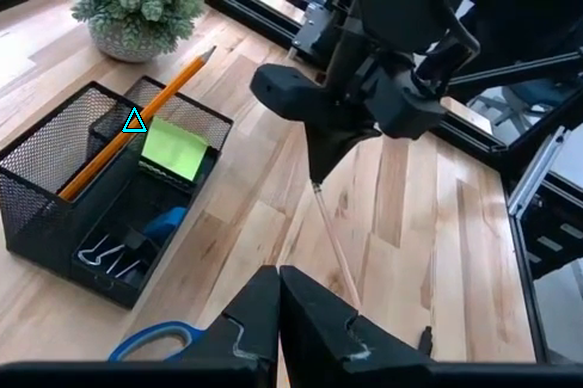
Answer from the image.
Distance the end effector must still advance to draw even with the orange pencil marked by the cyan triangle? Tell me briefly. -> Around 0.184 meters to go.
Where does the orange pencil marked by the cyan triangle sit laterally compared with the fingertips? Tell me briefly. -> Something like 0.093 meters to the left.
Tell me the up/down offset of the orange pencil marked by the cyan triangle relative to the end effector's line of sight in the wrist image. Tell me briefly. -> I'd say 0.028 meters up.
